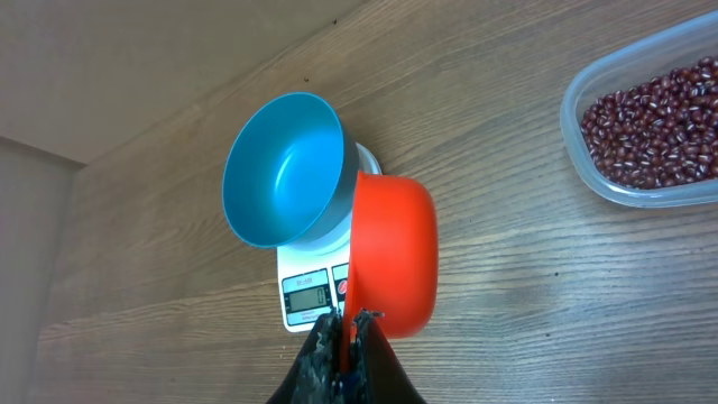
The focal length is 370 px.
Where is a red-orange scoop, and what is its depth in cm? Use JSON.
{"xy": [395, 235], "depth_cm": 10.8}
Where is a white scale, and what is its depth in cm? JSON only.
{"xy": [312, 263], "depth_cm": 42.0}
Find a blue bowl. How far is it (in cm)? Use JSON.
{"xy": [293, 161], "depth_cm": 45.0}
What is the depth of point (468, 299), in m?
0.341
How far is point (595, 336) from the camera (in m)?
0.283
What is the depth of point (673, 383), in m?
0.254
